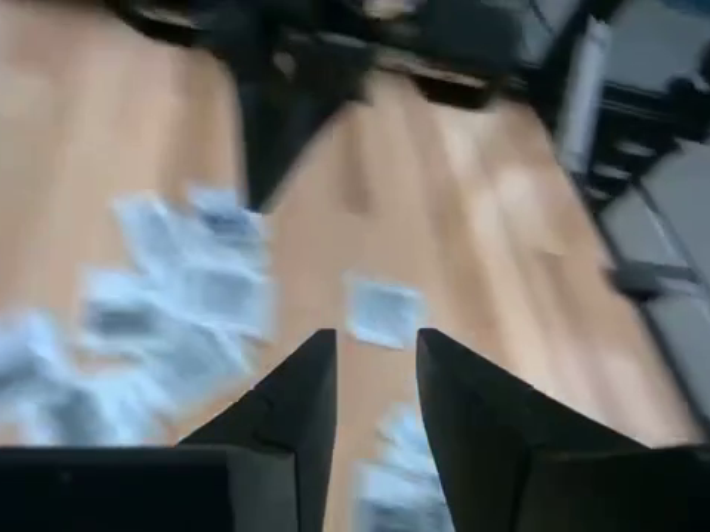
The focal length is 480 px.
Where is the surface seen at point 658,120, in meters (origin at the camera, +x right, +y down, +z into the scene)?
(0.382, -0.183, 0.615)

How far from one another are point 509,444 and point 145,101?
1.347 feet

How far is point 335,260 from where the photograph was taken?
0.351 m

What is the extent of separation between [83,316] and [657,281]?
18.16 inches

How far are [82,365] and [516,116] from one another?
0.504 meters

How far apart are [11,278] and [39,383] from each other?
71 mm

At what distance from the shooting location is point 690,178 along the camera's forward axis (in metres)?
2.220

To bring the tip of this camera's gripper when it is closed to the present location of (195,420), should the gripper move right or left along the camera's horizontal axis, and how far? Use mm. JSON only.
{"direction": "left", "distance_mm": 92}

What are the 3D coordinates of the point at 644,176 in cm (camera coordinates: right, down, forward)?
(40.1, -12.4, 67.8)

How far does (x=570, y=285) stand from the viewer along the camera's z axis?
413 mm

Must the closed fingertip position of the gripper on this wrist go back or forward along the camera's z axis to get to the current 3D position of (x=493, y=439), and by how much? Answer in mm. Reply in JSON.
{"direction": "back", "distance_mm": 41}

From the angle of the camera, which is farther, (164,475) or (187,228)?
(187,228)

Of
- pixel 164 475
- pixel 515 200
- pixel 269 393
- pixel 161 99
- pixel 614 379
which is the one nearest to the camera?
pixel 164 475

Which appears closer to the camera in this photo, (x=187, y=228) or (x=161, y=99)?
(x=187, y=228)

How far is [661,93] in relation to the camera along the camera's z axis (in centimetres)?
65.4

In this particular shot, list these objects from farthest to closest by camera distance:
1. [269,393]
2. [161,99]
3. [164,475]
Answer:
1. [161,99]
2. [269,393]
3. [164,475]

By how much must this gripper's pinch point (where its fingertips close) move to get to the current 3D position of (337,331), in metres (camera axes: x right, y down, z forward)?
(-0.017, 0.023, 0.207)

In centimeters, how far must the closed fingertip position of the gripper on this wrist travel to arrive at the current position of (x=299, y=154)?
13.6

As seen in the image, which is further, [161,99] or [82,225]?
[161,99]

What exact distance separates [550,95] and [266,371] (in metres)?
0.472

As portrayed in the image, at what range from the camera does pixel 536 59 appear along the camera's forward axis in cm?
55.9

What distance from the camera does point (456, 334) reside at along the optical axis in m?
0.346

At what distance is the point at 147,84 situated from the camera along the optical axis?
0.400 metres

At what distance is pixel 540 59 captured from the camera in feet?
1.798

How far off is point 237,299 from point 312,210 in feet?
0.340

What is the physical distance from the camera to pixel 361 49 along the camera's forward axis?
0.198 m

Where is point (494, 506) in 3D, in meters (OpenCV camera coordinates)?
(0.020, 0.034, 0.069)
